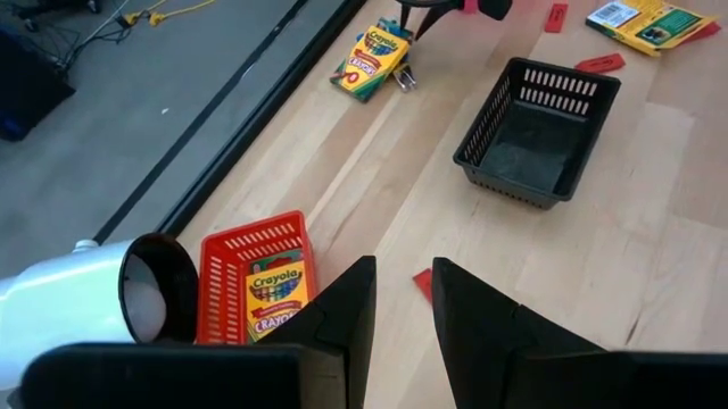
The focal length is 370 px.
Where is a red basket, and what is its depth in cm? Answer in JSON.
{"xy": [239, 245], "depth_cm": 39.8}
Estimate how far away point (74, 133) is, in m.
2.087
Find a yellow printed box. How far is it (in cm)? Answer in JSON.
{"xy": [276, 295], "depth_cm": 39.0}
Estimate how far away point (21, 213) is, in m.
1.858
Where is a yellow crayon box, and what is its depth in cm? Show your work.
Pixel: (378, 52)
Endpoints: (349, 91), (391, 34)
Apparent span = √((391 - 349)² + (91 - 34)²) = 71 px
Actual span ≈ 9.9 cm
Depth = focal length × actual span / apparent span = 370 × 9.9 / 71 = 51.6 cm
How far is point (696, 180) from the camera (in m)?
0.359
